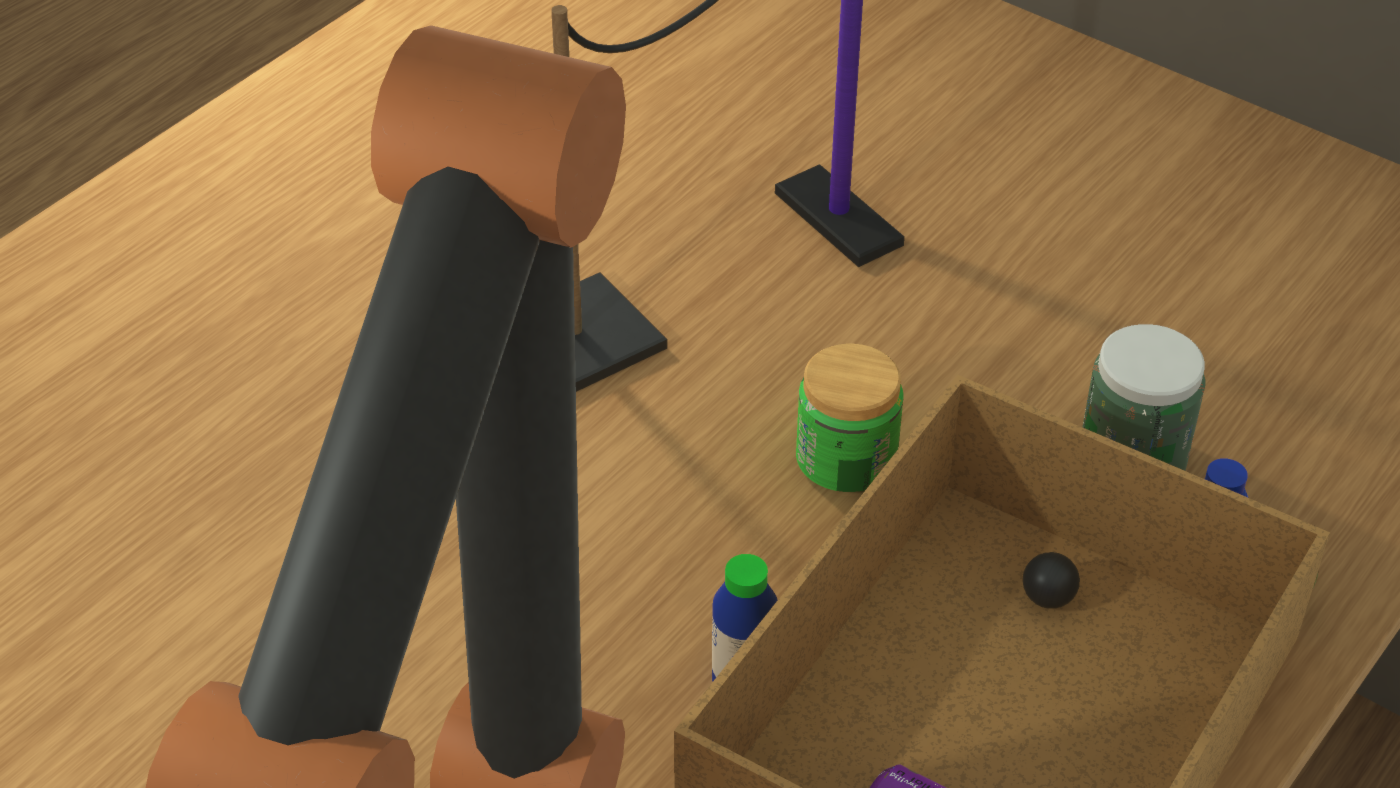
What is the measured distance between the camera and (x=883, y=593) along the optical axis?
167.9cm

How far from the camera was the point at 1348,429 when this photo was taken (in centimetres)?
181.1

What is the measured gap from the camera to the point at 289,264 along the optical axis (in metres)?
1.95

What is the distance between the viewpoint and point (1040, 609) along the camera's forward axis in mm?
1668

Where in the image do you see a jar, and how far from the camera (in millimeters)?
[1147,392], 1677 millimeters

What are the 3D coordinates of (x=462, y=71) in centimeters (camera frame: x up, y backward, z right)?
(15.0, -102.2, -11.1)

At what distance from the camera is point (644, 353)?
185.9 centimetres

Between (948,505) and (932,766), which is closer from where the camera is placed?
(932,766)

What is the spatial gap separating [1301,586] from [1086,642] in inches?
6.86

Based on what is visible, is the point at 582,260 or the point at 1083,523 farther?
the point at 582,260

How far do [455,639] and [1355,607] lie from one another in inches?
26.99

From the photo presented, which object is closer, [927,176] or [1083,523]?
[1083,523]

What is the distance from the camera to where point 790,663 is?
158.0 centimetres

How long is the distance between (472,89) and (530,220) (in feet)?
0.22

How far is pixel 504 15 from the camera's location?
2.23 m

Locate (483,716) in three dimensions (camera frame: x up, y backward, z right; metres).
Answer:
(-0.192, -1.305, -0.129)

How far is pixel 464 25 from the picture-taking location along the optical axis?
221.3 centimetres

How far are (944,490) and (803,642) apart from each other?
0.748 feet
